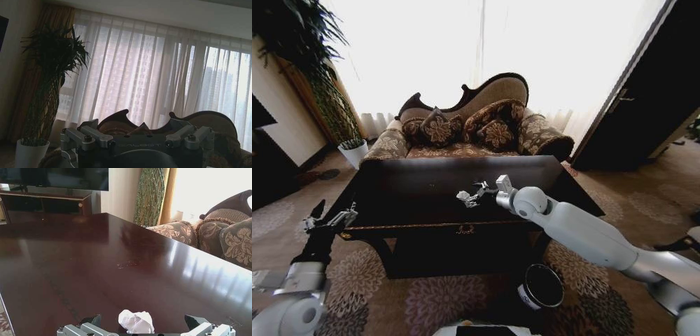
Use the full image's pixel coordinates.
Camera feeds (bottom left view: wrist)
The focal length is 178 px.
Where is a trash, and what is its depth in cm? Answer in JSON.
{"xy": [136, 322], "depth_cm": 22.3}
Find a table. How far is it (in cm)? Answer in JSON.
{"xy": [83, 258], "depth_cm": 39.8}
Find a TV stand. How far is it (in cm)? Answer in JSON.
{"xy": [42, 199], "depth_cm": 204.7}
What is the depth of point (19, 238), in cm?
46.3
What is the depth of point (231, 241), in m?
1.188
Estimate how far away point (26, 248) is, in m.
0.418
